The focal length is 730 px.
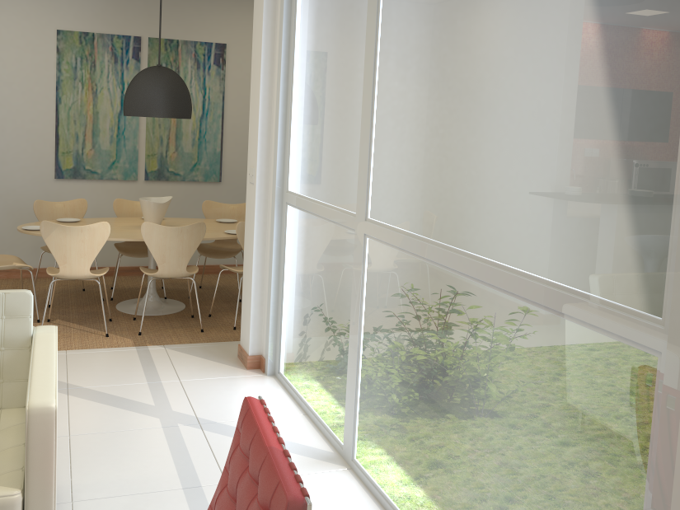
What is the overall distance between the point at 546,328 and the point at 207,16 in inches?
247

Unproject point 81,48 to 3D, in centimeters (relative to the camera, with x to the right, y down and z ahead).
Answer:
(-262, -209, 715)

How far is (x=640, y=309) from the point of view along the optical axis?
1949 mm

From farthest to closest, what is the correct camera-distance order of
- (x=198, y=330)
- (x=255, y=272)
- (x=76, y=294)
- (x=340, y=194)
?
(x=76, y=294)
(x=198, y=330)
(x=255, y=272)
(x=340, y=194)

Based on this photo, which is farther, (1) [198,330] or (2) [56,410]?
(1) [198,330]

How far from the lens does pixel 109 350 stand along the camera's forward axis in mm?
5330

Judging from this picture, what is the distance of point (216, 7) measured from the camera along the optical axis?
7585 mm

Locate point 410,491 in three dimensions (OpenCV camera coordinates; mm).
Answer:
(297, 997, 3202)

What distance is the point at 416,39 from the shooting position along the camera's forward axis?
10.0ft

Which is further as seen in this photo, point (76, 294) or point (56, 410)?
point (76, 294)

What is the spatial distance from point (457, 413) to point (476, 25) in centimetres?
144

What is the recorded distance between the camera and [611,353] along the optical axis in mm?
2056

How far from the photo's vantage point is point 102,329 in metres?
5.85

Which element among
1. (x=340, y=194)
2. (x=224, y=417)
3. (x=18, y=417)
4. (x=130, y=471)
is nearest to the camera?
(x=18, y=417)

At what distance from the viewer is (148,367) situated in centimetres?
503

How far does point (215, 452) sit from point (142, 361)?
1.52 m

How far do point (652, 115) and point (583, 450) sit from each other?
3.17 ft

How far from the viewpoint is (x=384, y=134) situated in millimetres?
3368

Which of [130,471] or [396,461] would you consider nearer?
[396,461]

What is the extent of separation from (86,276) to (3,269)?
2.41 feet

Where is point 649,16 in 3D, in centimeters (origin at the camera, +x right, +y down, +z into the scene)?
(80, -61, 187)

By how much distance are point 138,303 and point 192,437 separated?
237 cm

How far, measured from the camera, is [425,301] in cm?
304
